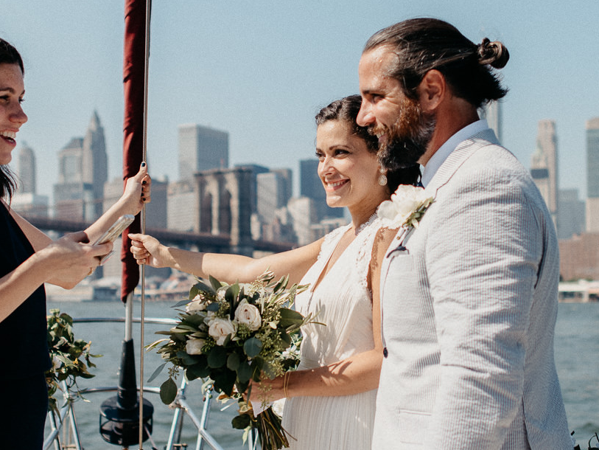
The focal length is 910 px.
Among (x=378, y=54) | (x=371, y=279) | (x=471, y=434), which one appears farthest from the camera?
(x=371, y=279)

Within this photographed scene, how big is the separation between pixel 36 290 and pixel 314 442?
974 millimetres

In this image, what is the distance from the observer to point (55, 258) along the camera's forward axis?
193cm

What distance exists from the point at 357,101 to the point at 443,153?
3.06ft

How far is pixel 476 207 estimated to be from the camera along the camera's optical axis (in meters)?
1.69

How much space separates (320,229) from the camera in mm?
41983

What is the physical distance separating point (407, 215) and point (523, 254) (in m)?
0.33

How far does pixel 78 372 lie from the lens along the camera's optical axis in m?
3.88

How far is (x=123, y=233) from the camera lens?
2.52 meters

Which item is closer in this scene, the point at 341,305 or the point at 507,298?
the point at 507,298

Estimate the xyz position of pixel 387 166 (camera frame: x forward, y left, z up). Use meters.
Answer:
(2.21, -0.21, 0.14)

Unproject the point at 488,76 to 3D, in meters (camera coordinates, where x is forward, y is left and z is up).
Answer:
(2.01, -0.42, 0.33)

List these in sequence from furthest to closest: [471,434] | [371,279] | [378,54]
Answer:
[371,279]
[378,54]
[471,434]

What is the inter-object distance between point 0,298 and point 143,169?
2.91 ft

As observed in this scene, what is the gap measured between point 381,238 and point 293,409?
1.93ft

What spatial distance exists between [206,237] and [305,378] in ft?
81.6

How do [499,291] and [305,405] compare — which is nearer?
[499,291]

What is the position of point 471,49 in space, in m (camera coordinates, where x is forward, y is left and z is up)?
(2.00, -0.38, 0.39)

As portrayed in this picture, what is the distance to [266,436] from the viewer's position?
2.72 metres

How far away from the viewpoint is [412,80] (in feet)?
6.49

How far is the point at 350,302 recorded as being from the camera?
260 centimetres

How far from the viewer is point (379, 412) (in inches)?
78.6
